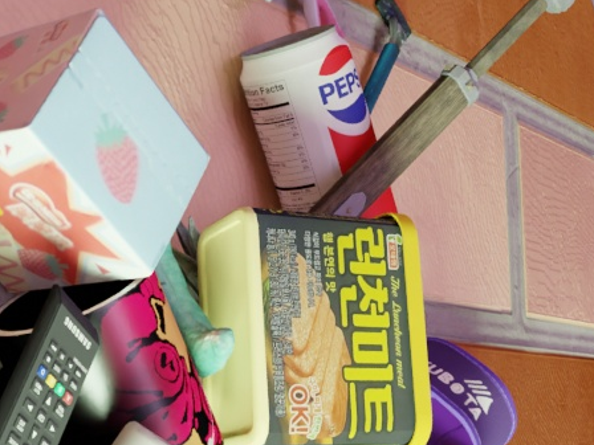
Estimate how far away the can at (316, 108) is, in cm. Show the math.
Endpoints: (263, 44), (315, 203)
True size ≈ 10.5 cm
Size in the image = √((315 - 263)² + (203 - 44)²) = 167 px
Focal length ≈ 1220 px
Depth = focal length × true size / size in the image = 1220 × 10.5 / 167 = 76.7 cm
